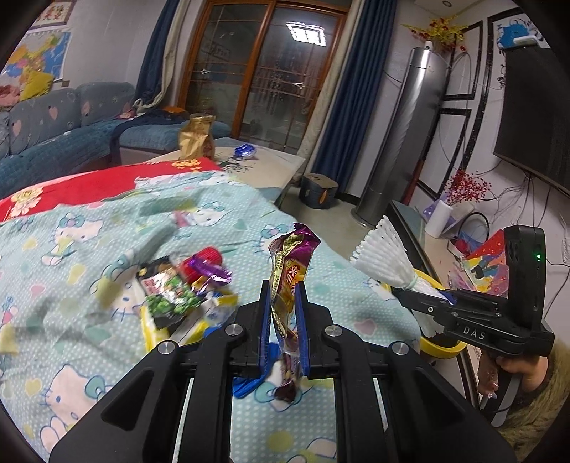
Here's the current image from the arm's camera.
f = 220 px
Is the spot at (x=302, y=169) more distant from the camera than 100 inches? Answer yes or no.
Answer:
No
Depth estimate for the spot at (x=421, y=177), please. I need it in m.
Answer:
~1.694 meters
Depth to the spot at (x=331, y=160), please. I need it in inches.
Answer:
~79.1 inches
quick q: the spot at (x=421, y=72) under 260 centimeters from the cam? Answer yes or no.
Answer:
Yes
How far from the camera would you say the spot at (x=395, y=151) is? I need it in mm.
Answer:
~1581 millimeters
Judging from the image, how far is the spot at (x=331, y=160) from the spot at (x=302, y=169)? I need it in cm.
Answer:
~30.6 centimeters
